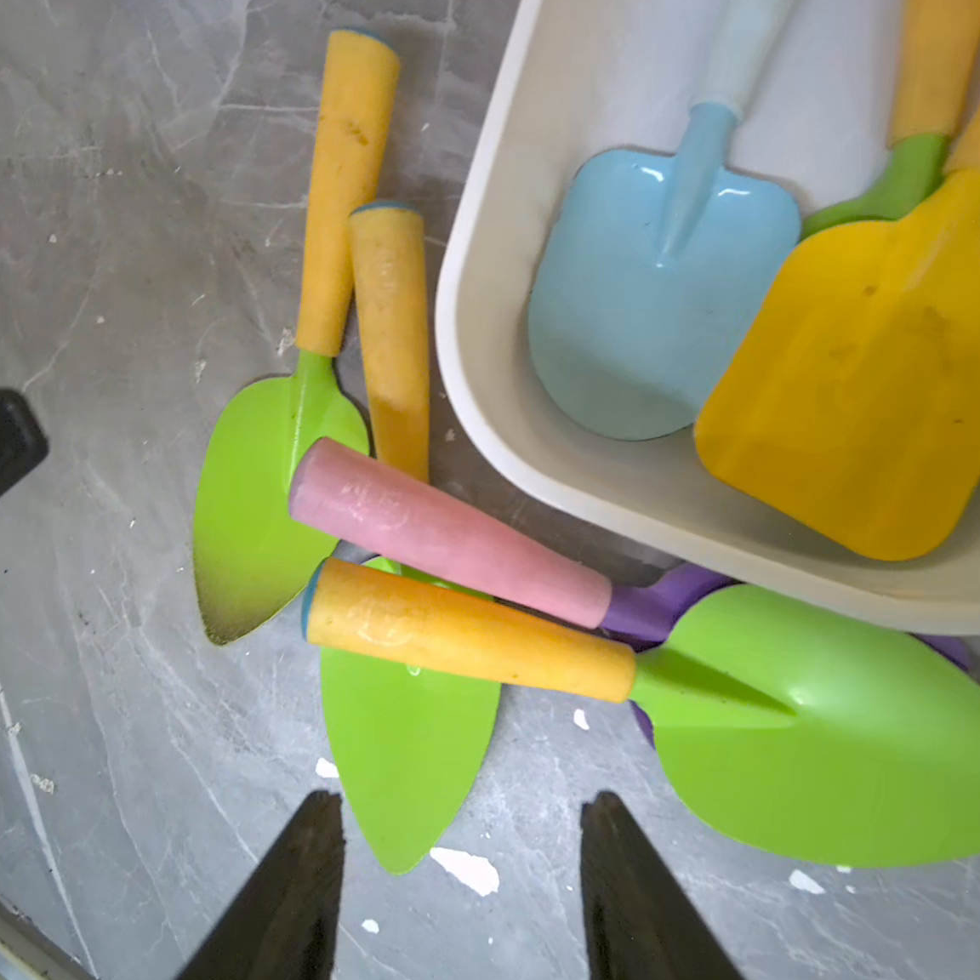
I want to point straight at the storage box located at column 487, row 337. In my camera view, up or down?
up
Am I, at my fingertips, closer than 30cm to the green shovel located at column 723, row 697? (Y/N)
Y
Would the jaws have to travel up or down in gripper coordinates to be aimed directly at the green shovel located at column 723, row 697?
down
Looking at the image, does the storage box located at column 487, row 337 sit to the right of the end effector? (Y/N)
Y
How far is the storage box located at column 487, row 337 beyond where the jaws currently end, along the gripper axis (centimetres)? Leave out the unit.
11.1
